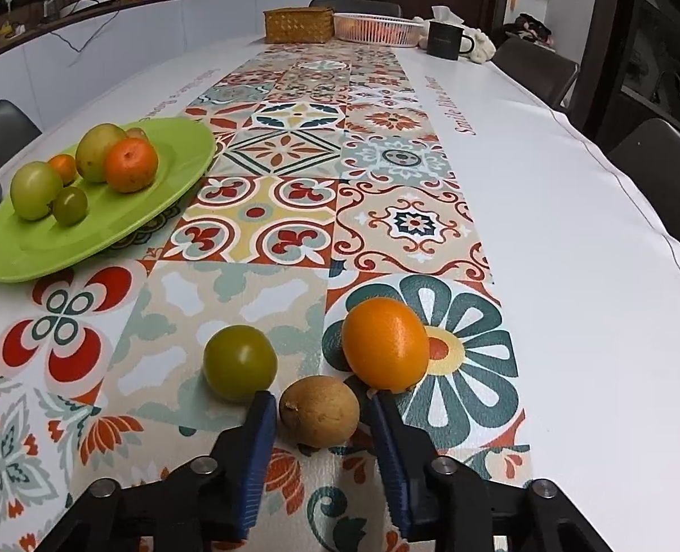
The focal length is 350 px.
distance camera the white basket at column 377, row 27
Approx. 28.2 inches
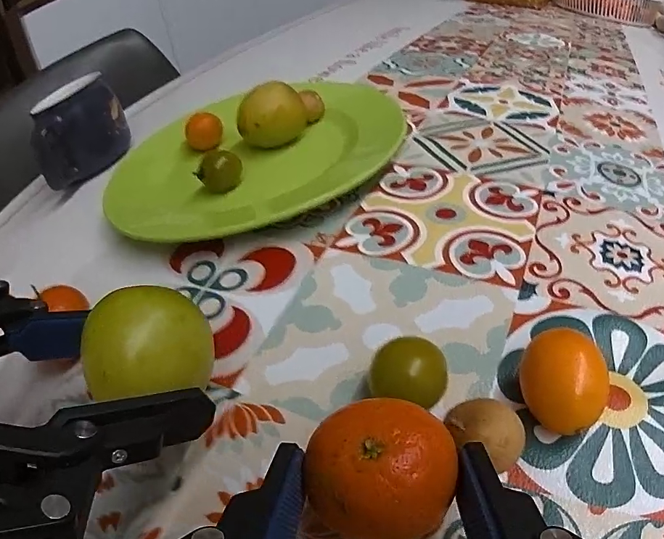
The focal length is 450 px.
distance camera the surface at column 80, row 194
Approx. 14.1 inches
